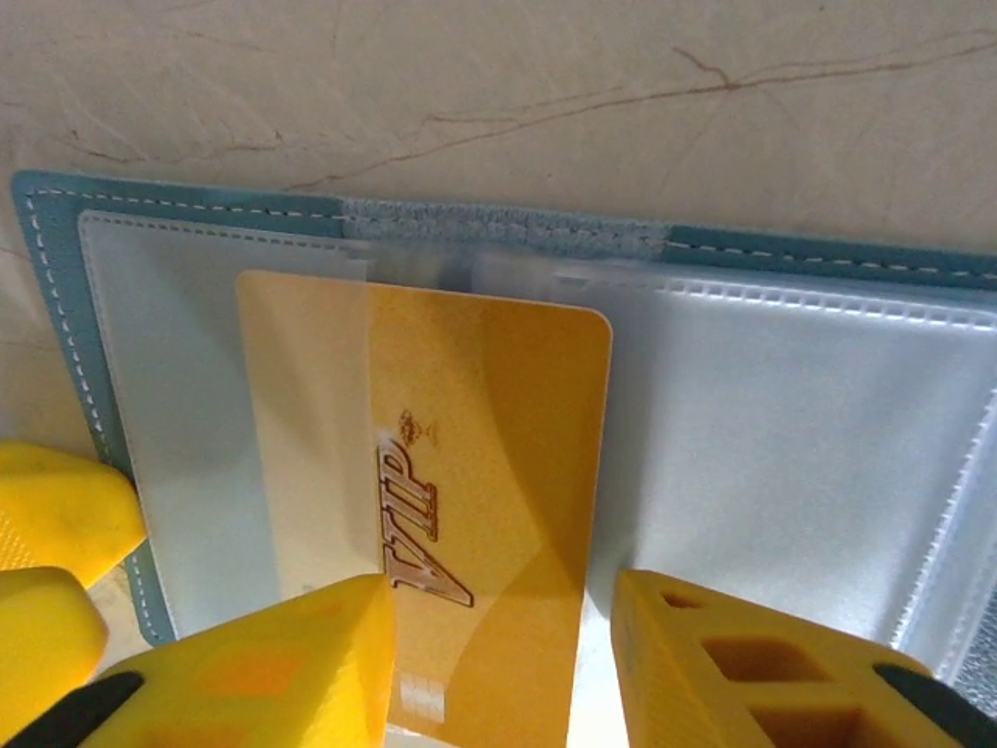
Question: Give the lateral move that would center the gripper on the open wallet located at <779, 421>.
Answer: right: 35 mm

